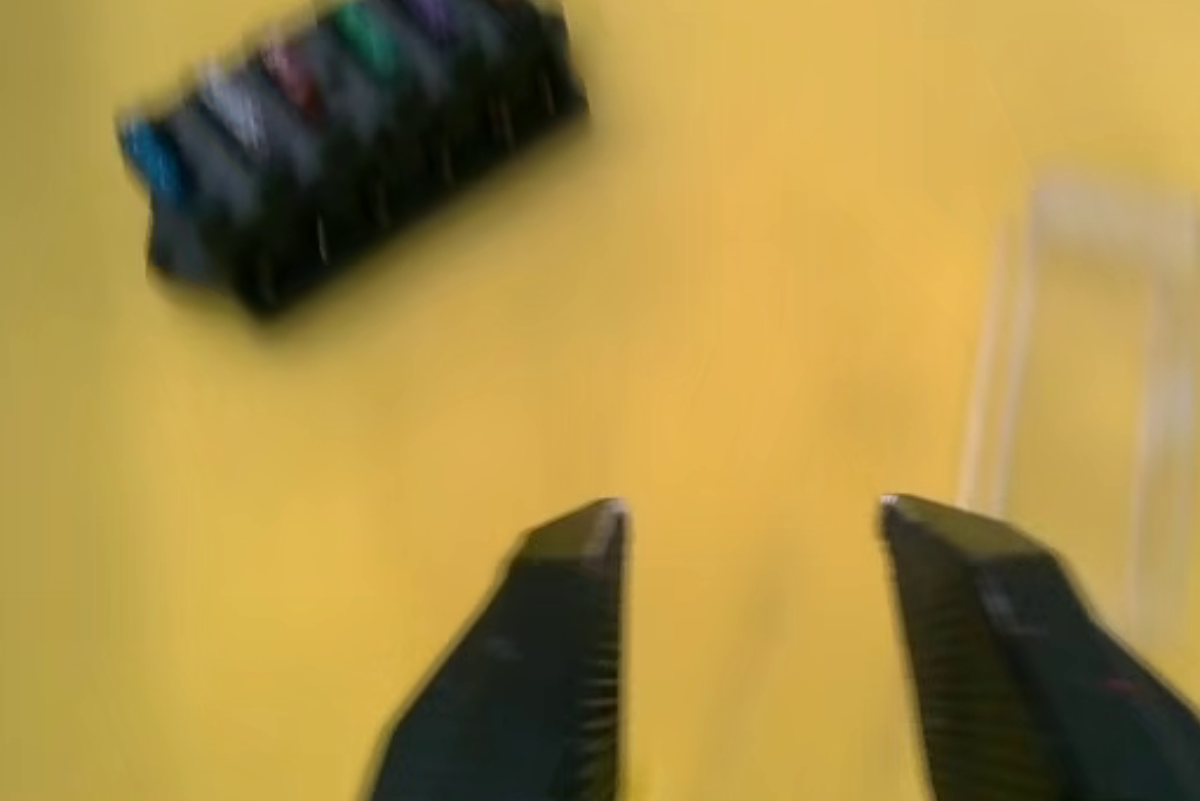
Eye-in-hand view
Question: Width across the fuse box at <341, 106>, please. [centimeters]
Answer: Approximately 4.8 cm

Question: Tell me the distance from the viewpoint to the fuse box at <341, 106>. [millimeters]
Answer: Approximately 185 mm

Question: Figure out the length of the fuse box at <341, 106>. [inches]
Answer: Approximately 3.9 in

